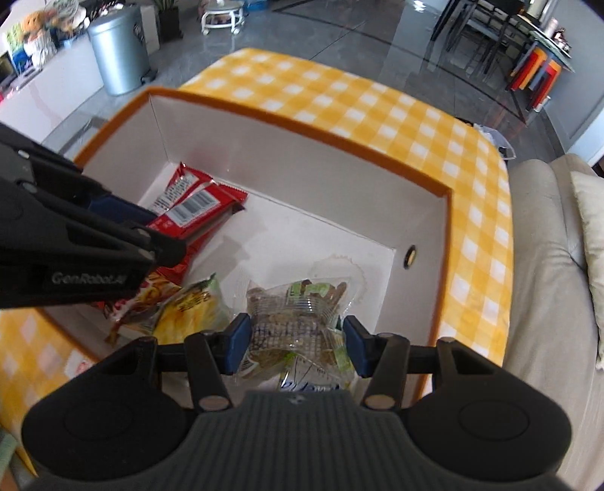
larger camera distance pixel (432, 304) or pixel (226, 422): Pixel (432, 304).
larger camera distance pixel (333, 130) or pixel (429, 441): Pixel (333, 130).
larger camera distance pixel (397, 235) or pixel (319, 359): Pixel (397, 235).
